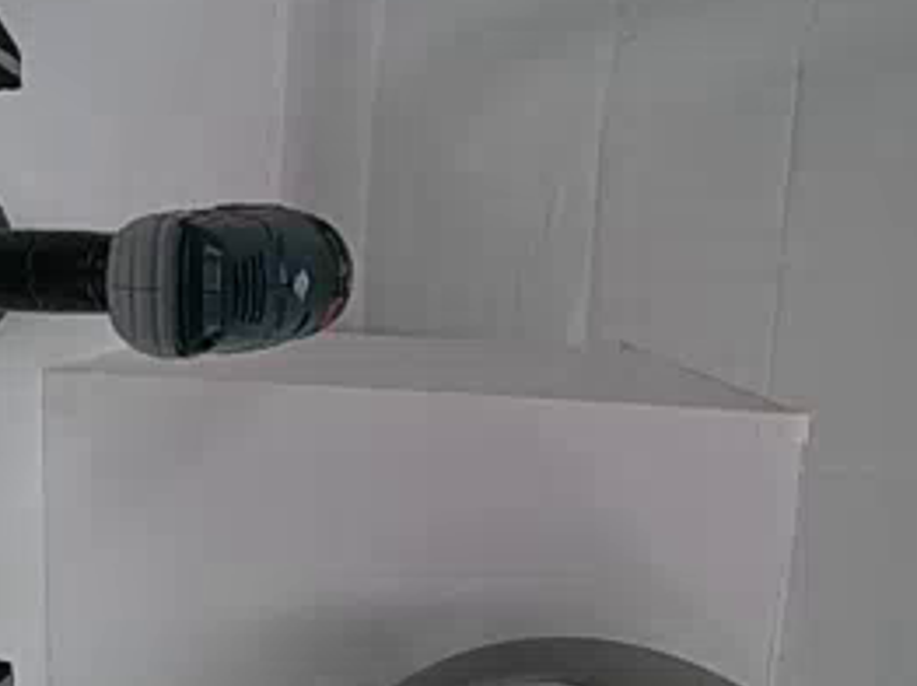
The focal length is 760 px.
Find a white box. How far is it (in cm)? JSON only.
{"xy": [344, 509], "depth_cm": 40.5}
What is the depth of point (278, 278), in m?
0.238
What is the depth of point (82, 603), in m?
0.423
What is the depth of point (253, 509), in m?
0.409
